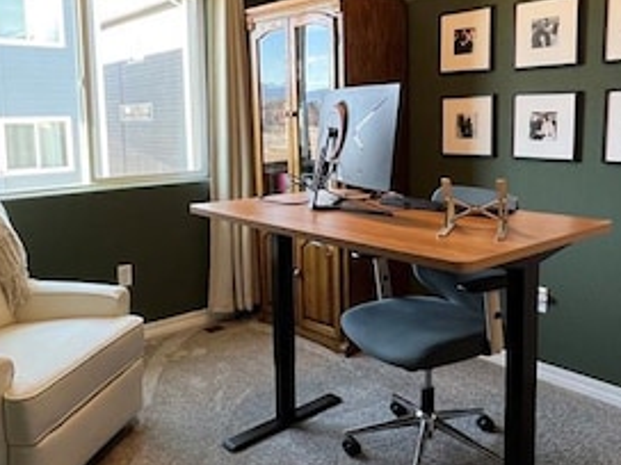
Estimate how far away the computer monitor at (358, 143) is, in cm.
202.5
